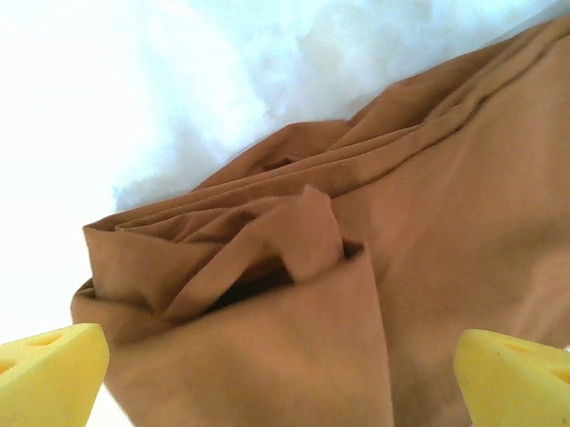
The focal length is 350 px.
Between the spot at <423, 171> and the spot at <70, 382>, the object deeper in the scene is the spot at <423, 171>.
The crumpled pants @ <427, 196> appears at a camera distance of 221 mm.
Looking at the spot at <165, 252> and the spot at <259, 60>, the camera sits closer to the spot at <165, 252>.
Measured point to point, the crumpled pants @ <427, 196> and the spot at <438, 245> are 35 mm apart.
